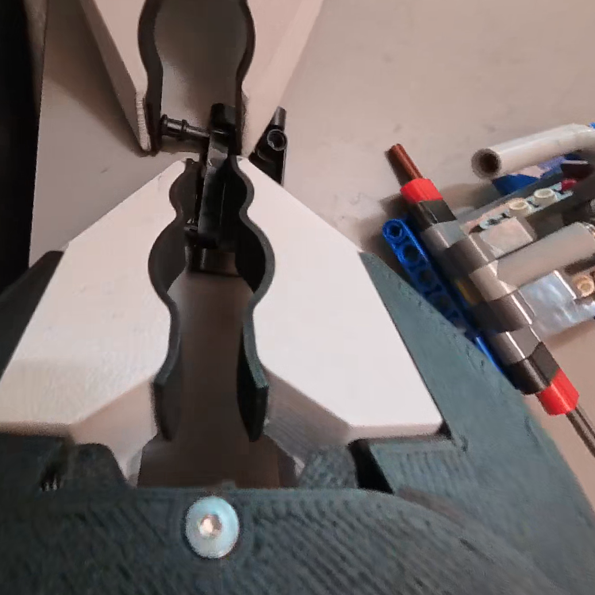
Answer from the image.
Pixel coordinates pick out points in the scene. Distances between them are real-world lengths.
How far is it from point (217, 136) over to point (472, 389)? Close to 0.108 metres.
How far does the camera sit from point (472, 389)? 0.078 metres from the camera.
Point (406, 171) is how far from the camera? Estimated at 0.159 metres.
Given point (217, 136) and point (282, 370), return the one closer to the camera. The closer one is point (282, 370).
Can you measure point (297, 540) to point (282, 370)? 0.024 metres or so.
